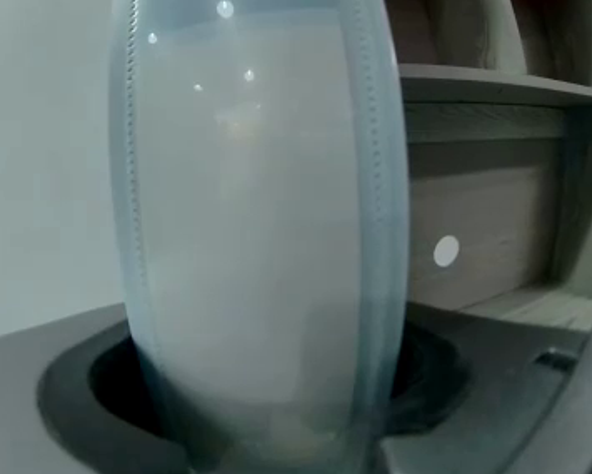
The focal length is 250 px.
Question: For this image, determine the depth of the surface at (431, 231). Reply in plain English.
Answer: The surface at (431, 231) is at a depth of 371 mm.

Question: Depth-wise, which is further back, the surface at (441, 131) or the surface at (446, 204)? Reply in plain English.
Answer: Looking at the surface at (441, 131) and the surface at (446, 204), the one further back is the surface at (446, 204).

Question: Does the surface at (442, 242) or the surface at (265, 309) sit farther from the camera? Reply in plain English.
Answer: Comparing the surface at (442, 242) with the surface at (265, 309), the object at greater depth is the surface at (442, 242).

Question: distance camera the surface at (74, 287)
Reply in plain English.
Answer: In camera coordinates, the surface at (74, 287) has a depth of 352 mm.

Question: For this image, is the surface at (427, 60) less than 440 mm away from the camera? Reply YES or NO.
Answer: YES

